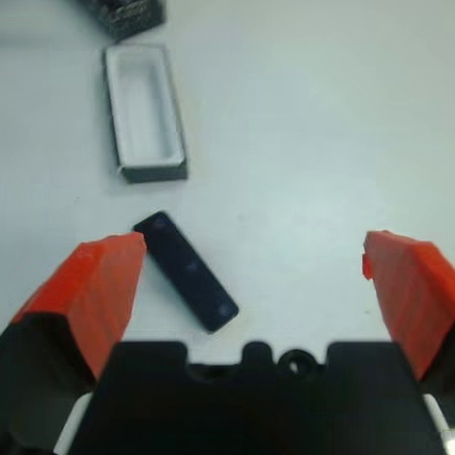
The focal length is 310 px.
What width must the gripper clear to close on the box in millimetres?
approximately 44 millimeters

Measure the box for me, longest side. (Unit: millimetres)
approximately 103 millimeters

